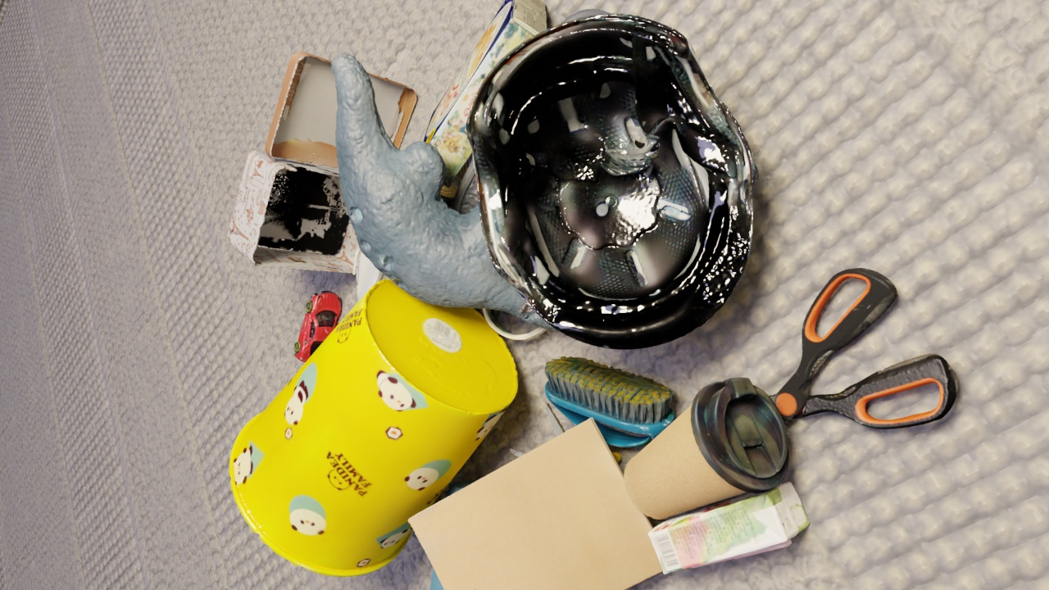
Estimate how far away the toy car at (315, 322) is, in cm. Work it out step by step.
Edges: (326, 290), (305, 362)
Physical size across the line of sight ≈ 10.4 cm
Size in the image = √((326 - 305)² + (362 - 290)²) = 75 px
Focal length ≈ 750 px
Distance = focal length · physical size / size in the image = 750 · 10.4 / 75 = 104.0 cm
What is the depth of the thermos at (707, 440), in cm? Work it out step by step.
Edges: (623, 472), (787, 425)
Physical size across the line of sight ≈ 14.3 cm
Size in the image = √((787 - 623)² + (472 - 425)²) = 171 px
Distance = focal length · physical size / size in the image = 750 · 14.3 / 171 = 62.7 cm
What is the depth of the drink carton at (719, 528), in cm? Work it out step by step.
Edges: (657, 554), (804, 509)
Physical size across the line of sight ≈ 13.0 cm
Size in the image = √((804 - 657)² + (554 - 509)²) = 154 px
Distance = focal length · physical size / size in the image = 750 · 13.0 / 154 = 63.3 cm
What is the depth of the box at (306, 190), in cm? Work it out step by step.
Edges: (330, 61), (256, 264)
Physical size across the line of sight ≈ 27.4 cm
Size in the image = √((330 - 256)² + (264 - 61)²) = 216 px
Distance = focal length · physical size / size in the image = 750 · 27.4 / 216 = 95.1 cm
